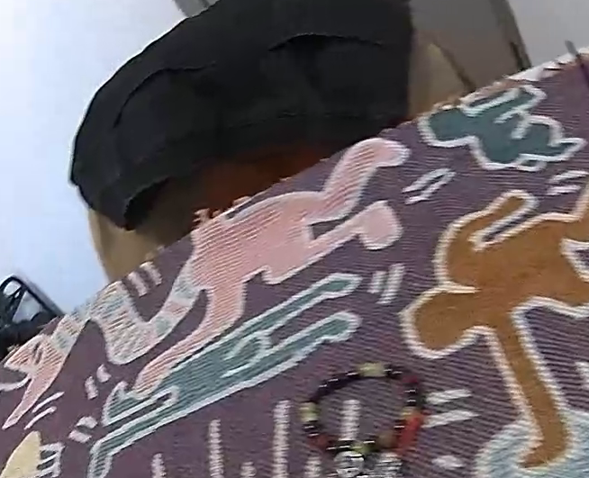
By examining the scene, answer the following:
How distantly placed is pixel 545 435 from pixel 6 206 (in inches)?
76.53

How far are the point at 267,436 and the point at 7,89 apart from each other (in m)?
1.692

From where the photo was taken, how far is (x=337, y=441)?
0.901 ft

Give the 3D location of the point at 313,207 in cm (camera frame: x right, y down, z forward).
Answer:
(1.6, -2.7, 47.2)

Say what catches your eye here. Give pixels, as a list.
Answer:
- dark bead bracelet [367,410]

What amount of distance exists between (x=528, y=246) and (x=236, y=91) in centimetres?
46.5

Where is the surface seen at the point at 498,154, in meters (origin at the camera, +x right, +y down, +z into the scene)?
(0.155, -0.069, 0.404)

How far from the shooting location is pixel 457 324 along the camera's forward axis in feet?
0.988

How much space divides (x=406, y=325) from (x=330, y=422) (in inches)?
2.89

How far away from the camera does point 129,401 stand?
41.2 centimetres

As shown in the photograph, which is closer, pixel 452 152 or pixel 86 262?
pixel 452 152

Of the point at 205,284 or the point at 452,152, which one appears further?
the point at 205,284

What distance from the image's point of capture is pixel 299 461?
0.283 metres

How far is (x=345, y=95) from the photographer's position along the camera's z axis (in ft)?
2.074

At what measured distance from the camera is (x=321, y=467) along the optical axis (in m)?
0.273

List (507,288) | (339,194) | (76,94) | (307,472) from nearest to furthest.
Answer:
(307,472) < (507,288) < (339,194) < (76,94)

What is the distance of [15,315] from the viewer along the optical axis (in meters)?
1.823

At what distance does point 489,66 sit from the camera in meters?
1.761
